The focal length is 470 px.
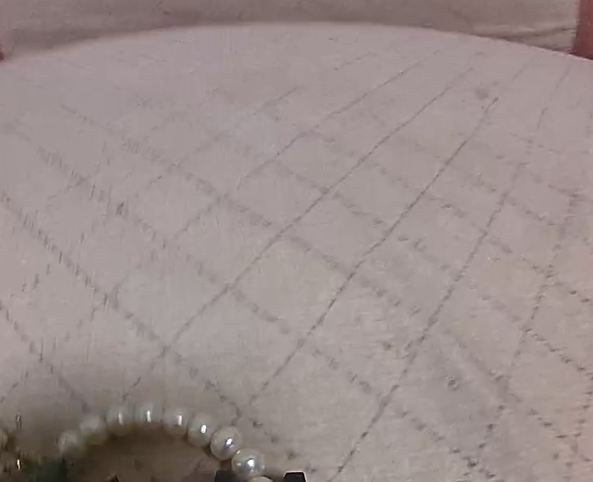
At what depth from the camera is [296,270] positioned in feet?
0.571

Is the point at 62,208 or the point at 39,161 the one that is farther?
the point at 39,161

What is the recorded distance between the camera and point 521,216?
0.207m

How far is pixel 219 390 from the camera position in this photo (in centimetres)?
13.8

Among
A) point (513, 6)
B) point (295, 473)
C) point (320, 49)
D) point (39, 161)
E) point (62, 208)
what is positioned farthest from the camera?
point (513, 6)

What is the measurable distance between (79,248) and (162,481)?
0.347 feet

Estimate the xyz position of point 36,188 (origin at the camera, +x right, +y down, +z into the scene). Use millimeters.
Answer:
(-127, -33, 211)

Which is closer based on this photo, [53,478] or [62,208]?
[53,478]

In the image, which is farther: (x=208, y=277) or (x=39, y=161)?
(x=39, y=161)

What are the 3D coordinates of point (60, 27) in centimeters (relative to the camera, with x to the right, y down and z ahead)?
(-22.3, -23.1, 39.8)

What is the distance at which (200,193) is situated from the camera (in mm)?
205

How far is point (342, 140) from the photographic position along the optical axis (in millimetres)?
240

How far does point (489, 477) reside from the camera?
0.120 metres

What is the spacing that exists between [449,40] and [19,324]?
1.332 ft

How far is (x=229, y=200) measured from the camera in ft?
0.662

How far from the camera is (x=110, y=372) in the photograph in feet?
0.460

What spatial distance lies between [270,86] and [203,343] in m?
0.189

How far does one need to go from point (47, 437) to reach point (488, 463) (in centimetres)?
13.9

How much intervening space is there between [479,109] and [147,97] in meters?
0.205

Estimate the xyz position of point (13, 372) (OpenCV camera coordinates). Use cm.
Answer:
(-9.8, 4.1, 13.7)

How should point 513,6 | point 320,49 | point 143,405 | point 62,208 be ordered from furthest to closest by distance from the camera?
point 513,6
point 320,49
point 62,208
point 143,405

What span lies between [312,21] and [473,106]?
0.694ft

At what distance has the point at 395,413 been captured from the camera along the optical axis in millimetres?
135
